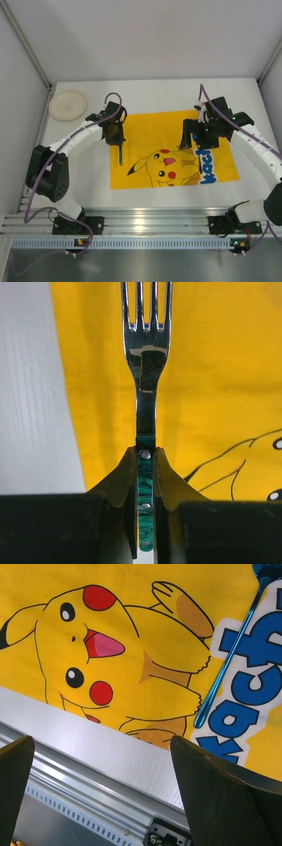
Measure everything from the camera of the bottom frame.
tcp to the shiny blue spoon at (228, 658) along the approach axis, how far 101 millimetres
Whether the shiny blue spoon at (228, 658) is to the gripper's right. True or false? True
